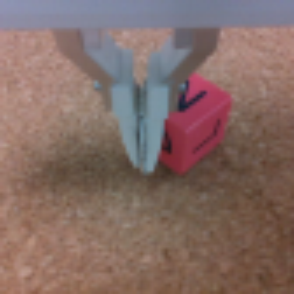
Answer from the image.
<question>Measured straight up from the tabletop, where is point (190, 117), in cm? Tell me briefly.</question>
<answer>It's 3.5 centimeters up.</answer>
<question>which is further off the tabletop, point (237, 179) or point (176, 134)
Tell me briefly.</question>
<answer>It's point (176, 134).</answer>
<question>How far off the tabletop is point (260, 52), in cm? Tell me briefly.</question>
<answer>It's 0.0 centimeters up.</answer>
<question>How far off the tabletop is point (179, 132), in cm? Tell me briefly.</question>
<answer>Its height is 3.2 centimeters.</answer>
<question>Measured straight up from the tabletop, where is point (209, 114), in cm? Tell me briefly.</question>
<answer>It's 3.4 centimeters up.</answer>
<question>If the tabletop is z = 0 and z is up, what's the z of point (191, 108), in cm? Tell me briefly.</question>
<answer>Its height is 3.4 centimeters.</answer>
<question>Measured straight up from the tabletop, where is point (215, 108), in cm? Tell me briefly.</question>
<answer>Its height is 3.4 centimeters.</answer>
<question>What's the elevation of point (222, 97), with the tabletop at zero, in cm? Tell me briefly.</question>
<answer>Its height is 3.4 centimeters.</answer>
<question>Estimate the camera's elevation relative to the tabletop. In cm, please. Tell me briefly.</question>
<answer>It's 16.8 centimeters up.</answer>
